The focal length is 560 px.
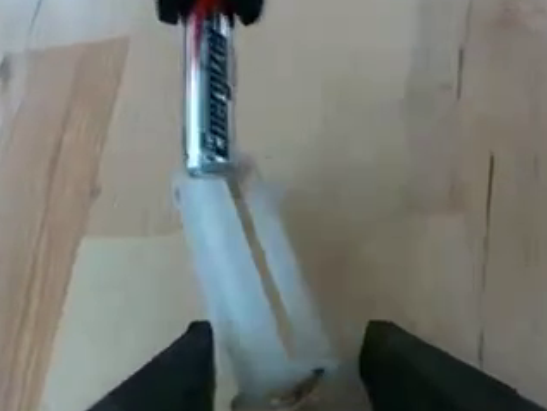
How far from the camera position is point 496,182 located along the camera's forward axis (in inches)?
5.00

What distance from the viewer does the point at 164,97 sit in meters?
0.160

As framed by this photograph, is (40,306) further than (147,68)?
No

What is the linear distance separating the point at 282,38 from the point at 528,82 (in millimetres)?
66

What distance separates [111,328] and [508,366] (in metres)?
0.084

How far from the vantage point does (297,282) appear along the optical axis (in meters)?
0.103

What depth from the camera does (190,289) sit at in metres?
0.127

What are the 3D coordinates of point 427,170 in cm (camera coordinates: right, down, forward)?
(3.5, -0.8, 13.2)

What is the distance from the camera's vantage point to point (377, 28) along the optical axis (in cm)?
15.8

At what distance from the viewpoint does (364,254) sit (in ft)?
0.406

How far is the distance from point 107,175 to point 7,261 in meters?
0.034

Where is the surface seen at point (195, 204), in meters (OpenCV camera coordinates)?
(-0.015, 0.000, 0.104)

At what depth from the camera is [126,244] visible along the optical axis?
136mm

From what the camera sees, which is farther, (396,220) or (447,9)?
(447,9)

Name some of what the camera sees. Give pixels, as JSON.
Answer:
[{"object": "clear plastic tube", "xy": [256, 304]}]

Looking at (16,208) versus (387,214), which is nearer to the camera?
(387,214)

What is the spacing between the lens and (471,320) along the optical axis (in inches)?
4.41

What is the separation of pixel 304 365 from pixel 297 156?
6.0cm
